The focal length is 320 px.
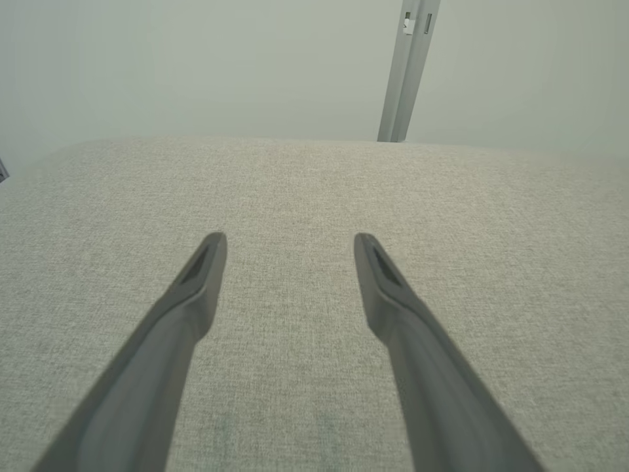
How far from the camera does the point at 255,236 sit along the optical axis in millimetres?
253

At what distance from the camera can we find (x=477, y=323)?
0.209 meters

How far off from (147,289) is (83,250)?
0.239ft

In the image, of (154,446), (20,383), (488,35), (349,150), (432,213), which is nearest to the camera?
(154,446)

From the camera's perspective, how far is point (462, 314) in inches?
8.40

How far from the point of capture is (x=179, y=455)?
0.143 m

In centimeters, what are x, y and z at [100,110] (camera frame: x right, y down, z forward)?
(-48.3, -28.5, 66.1)

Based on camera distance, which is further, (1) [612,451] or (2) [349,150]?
(2) [349,150]

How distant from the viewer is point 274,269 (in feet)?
0.746

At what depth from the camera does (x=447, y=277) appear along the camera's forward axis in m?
0.235

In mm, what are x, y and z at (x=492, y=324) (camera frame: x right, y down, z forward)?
(109, 55, 209)

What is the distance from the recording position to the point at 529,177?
1.214 feet

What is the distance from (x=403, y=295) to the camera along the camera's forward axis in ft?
0.270

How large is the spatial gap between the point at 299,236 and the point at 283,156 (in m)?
0.157

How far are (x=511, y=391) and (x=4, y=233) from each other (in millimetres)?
383

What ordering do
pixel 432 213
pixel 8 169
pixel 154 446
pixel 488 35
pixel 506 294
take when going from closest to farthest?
pixel 154 446, pixel 506 294, pixel 432 213, pixel 488 35, pixel 8 169

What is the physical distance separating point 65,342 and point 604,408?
0.301 meters

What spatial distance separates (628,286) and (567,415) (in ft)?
0.424

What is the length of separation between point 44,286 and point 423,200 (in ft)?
1.033

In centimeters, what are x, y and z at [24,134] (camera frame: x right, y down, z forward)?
(-70.3, -24.6, 68.1)

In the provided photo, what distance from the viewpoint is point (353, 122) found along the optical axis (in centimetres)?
72.7

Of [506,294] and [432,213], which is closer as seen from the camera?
[506,294]

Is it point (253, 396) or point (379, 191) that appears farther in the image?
point (379, 191)
